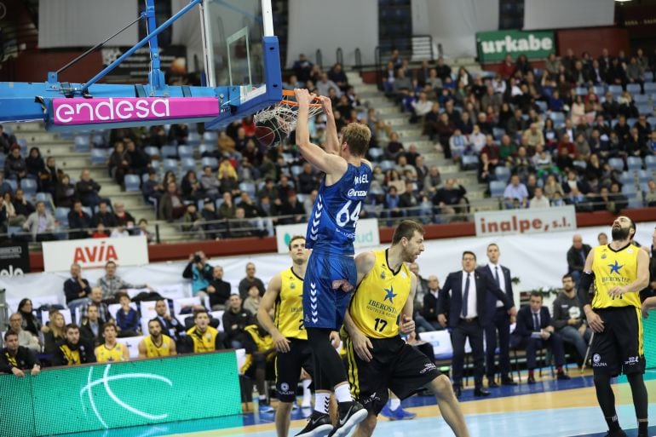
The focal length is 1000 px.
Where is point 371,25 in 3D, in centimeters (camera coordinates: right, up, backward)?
(136, 609, -3144)

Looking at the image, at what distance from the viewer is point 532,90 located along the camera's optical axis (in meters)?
30.1

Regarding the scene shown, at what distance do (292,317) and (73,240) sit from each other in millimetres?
10391

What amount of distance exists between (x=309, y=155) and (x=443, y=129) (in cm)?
2062

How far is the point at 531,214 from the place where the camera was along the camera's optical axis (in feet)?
72.9

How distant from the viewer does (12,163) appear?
22.2 meters

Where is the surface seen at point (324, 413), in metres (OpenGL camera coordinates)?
(-0.03, -1.53, -7.83)

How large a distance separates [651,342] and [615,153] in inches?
502

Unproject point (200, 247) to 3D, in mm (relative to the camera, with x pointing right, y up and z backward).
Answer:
(-2736, -622, -21438)

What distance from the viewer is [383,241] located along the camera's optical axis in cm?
2216

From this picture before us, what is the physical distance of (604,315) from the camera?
9914mm

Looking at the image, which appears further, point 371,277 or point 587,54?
point 587,54

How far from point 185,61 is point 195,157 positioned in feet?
13.8

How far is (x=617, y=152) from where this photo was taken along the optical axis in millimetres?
27844

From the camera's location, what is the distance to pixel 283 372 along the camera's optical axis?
9.45 metres

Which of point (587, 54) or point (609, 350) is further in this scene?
point (587, 54)

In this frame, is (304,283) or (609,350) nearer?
(304,283)

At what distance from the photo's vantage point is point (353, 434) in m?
8.25

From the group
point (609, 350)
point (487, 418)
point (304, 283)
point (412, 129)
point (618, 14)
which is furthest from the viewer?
point (618, 14)

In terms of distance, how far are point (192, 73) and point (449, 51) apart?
373 inches

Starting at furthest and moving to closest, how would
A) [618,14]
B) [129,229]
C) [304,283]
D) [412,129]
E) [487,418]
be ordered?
[618,14], [412,129], [129,229], [487,418], [304,283]

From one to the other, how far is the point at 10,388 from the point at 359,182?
778cm

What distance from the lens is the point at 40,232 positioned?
65.3ft
